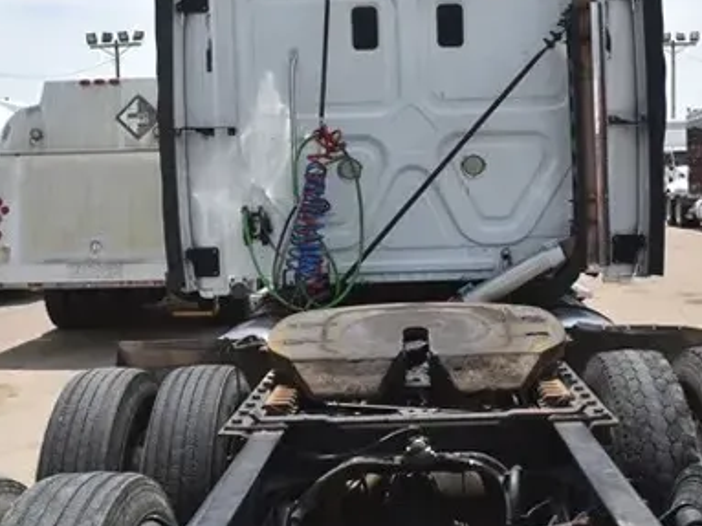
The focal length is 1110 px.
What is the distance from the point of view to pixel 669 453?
3.67 m

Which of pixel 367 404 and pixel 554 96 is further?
pixel 554 96

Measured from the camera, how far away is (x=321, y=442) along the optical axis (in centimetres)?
335

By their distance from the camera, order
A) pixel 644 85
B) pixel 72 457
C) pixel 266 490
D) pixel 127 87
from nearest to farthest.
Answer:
1. pixel 266 490
2. pixel 72 457
3. pixel 644 85
4. pixel 127 87

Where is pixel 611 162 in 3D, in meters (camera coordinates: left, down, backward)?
(-1.19, -0.46, -5.00)

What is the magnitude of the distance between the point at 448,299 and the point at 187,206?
1319 mm

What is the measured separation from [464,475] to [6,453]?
3.96 meters

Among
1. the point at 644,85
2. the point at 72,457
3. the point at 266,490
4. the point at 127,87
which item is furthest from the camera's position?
the point at 127,87

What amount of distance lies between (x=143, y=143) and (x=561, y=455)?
318 inches

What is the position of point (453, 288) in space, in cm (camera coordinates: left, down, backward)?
(-50, 12, -534)

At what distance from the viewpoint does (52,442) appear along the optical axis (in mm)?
4048

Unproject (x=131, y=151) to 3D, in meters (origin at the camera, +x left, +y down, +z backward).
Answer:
(2.08, -1.06, -10.63)

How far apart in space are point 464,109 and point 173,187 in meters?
1.41

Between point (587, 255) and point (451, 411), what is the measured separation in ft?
5.96

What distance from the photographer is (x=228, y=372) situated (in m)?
4.36

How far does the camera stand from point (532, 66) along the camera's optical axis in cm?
508

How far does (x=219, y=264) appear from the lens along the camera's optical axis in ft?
17.3

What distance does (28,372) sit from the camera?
951cm

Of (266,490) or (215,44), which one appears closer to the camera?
(266,490)

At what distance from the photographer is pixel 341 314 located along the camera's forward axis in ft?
14.1

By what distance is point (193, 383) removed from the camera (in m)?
4.27

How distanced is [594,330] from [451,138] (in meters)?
1.24

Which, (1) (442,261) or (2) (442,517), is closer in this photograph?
(2) (442,517)
